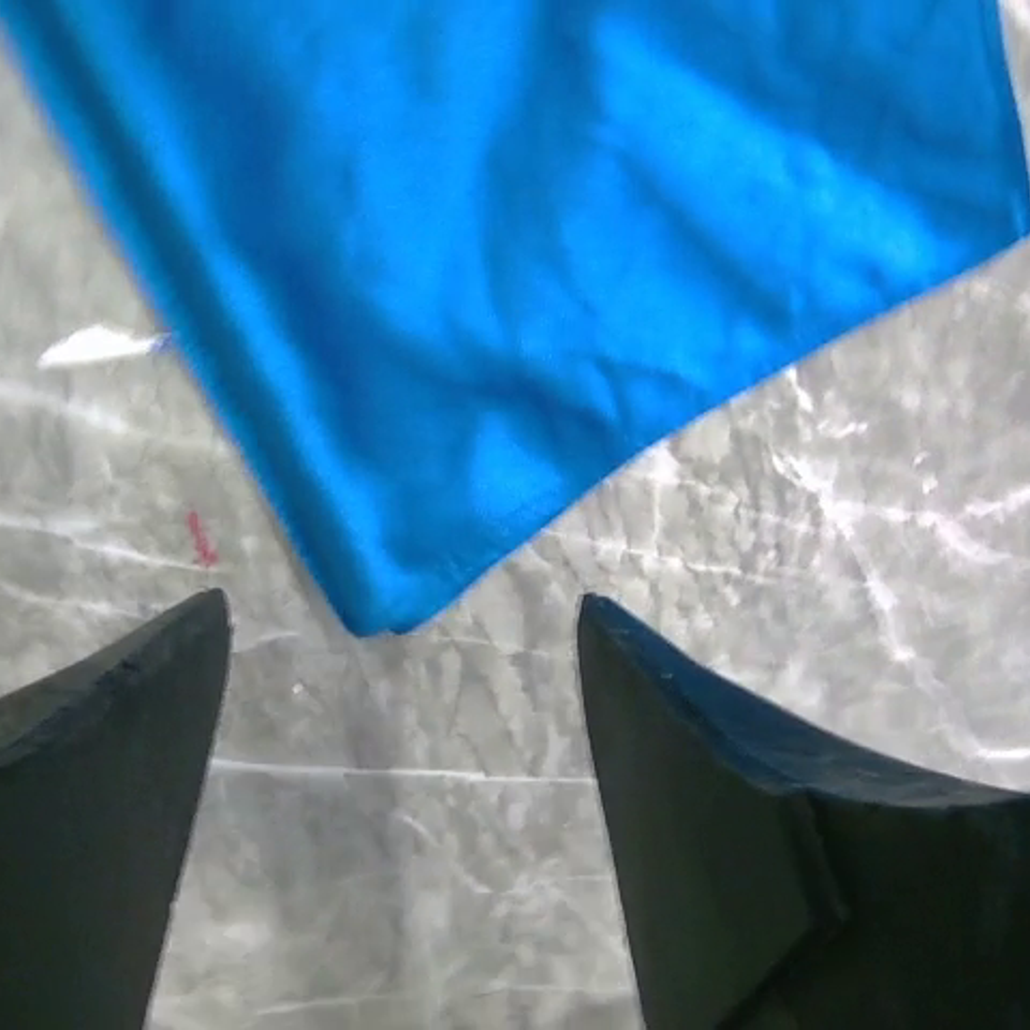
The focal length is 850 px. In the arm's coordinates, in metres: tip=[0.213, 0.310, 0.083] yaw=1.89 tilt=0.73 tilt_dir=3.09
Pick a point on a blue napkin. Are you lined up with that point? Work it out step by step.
Blue napkin: at (458, 247)
Going straight down, the gripper lands at: (330, 534)
Error right in the picture ≈ 0.033 m
Error up in the picture ≈ 0.069 m
Picture right, in the arm's axes = (cos(yaw), sin(yaw)) = (cos(1.89), sin(1.89)) = (-0.314, 0.949)
Picture up, in the arm's axes = (-sin(yaw), cos(yaw)) = (-0.949, -0.314)
Move = error right · picture right + error up · picture up = 0.033 · (-0.314, 0.949) + 0.069 · (-0.949, -0.314) = (-0.076, 0.010) m
Target = tip + move = (0.213, 0.310) + (-0.076, 0.010) = (0.137, 0.320) m
Length of the move = √((-0.076)² + 0.010²) = 0.077 m
Lined up (within 0.02 m)? 0.077 ≥ 0.02, so no
